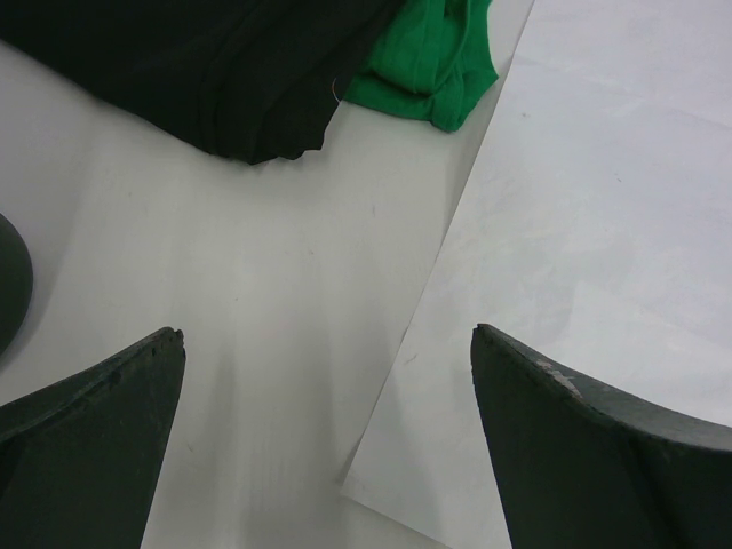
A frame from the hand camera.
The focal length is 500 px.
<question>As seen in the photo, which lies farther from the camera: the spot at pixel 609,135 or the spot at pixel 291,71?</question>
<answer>The spot at pixel 609,135</answer>
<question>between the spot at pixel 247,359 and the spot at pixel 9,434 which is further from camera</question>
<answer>The spot at pixel 247,359</answer>
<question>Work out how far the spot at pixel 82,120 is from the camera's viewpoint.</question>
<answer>0.24 metres</answer>
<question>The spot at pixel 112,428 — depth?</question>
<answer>0.10 metres</answer>
